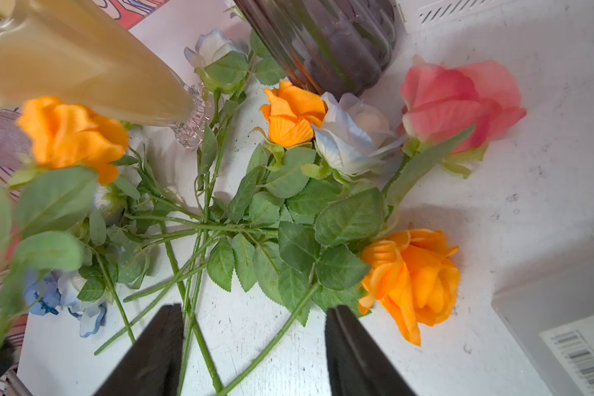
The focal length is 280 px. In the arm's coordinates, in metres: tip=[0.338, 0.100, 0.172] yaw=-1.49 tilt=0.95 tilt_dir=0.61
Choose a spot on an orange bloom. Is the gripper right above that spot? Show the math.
Orange bloom: pixel (412, 280)
Going straight down, the gripper lands at: (364, 292)
Error right in the image ≈ 0.032 m
Error up in the image ≈ 0.008 m
Image right, in the arm's axes = (cos(yaw), sin(yaw)) = (cos(-1.49), sin(-1.49)) = (0.081, -0.997)
Image up, in the arm's axes = (-sin(yaw), cos(yaw)) = (0.997, 0.081)
Move = error right * image right + error up * image up = 0.032 * (0.081, -0.997) + 0.008 * (0.997, 0.081) = (0.011, -0.031) m
Goal = tip + move = (0.338, 0.100) + (0.011, -0.031) = (0.349, 0.069) m
Distance to move = sqrt(0.011^2 + (-0.031)^2) = 0.033 m
Lined up (within 0.02 m)? 0.033 >= 0.02, so no
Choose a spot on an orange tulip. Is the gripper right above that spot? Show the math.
Orange tulip: pixel (293, 112)
Going straight down, the gripper lands at: (364, 292)
Error right in the image ≈ -0.049 m
Error up in the image ≈ 0.141 m
Image right, in the arm's axes = (cos(yaw), sin(yaw)) = (cos(-1.49), sin(-1.49)) = (0.081, -0.997)
Image up, in the arm's axes = (-sin(yaw), cos(yaw)) = (0.997, 0.081)
Move = error right * image right + error up * image up = -0.049 * (0.081, -0.997) + 0.141 * (0.997, 0.081) = (0.137, 0.060) m
Goal = tip + move = (0.338, 0.100) + (0.137, 0.060) = (0.475, 0.160) m
Distance to move = sqrt(0.137^2 + 0.060^2) = 0.150 m
Lined up (within 0.02 m)? 0.150 >= 0.02, so no
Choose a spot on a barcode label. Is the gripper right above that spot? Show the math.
Barcode label: pixel (587, 361)
Going straight down, the gripper lands at: (364, 292)
Error right in the image ≈ 0.101 m
Error up in the image ≈ -0.024 m
Image right, in the arm's axes = (cos(yaw), sin(yaw)) = (cos(-1.49), sin(-1.49)) = (0.081, -0.997)
Image up, in the arm's axes = (-sin(yaw), cos(yaw)) = (0.997, 0.081)
Move = error right * image right + error up * image up = 0.101 * (0.081, -0.997) + (-0.024) * (0.997, 0.081) = (-0.016, -0.103) m
Goal = tip + move = (0.338, 0.100) + (-0.016, -0.103) = (0.322, -0.003) m
Distance to move = sqrt((-0.016)^2 + (-0.103)^2) = 0.104 m
Lined up (within 0.02 m)? 0.104 >= 0.02, so no
